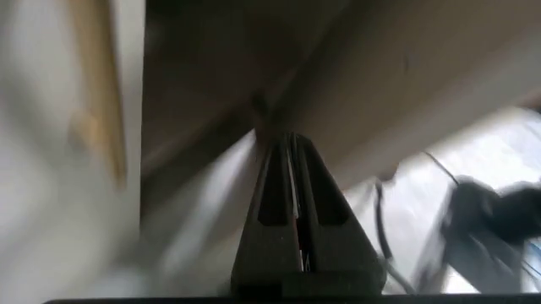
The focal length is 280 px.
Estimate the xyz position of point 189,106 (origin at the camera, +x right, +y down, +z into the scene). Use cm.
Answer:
(-11.6, -7.1, 39.2)

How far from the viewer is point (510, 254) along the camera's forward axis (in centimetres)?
43.1

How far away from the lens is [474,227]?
1.489 ft

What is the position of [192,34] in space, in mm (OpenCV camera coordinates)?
(-130, -202, 448)

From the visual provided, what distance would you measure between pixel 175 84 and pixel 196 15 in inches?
6.29

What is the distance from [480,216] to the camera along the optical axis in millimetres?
464

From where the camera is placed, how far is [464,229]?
452mm

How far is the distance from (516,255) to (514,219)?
0.232ft

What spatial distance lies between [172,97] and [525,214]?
21.21 inches

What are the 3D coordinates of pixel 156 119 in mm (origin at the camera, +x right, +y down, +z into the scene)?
(-152, -49, 363)

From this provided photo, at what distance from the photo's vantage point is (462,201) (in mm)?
488

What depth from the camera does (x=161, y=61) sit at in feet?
1.31

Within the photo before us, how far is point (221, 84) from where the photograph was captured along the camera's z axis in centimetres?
43.4

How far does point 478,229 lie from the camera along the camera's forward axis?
1.484 feet

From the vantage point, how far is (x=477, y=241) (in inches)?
17.39

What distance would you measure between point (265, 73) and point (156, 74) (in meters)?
0.18
